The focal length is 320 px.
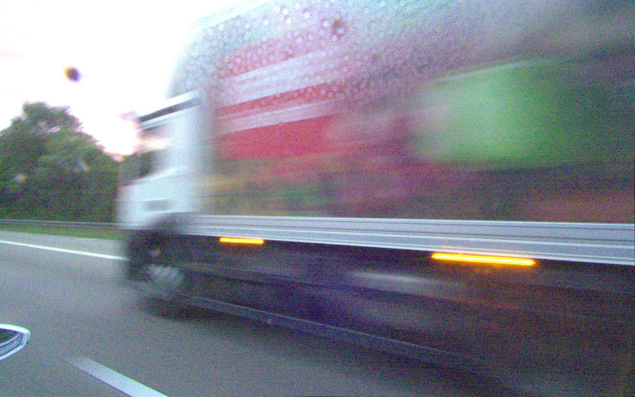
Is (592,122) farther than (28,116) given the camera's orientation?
No

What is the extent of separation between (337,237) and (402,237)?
0.58m

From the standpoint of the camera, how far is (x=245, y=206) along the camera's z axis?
11.6 feet

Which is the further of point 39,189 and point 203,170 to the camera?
point 39,189

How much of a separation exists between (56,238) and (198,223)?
58.1ft

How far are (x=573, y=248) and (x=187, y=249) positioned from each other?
422 centimetres

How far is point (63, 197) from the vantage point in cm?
3031

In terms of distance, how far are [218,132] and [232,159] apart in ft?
1.42

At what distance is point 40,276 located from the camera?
739 centimetres

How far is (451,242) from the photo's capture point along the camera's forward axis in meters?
2.34

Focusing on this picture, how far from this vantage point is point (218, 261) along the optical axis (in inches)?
150

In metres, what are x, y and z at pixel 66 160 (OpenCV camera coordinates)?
(-22.01, -3.69, 28.46)

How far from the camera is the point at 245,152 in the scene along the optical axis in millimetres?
3521

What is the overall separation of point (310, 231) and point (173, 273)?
240 centimetres

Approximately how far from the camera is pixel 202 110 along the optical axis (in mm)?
4210

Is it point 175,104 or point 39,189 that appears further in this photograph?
point 39,189

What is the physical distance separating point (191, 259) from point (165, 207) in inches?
37.1

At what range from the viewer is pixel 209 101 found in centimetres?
407

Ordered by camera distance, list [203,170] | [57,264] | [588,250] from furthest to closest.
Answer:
[57,264]
[203,170]
[588,250]

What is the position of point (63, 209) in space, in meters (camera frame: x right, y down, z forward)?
(-23.33, 0.43, 29.76)

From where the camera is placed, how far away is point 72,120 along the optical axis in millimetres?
35831

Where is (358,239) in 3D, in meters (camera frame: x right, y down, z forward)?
(0.35, 0.28, 2.79)

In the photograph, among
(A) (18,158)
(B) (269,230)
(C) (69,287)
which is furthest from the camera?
(A) (18,158)
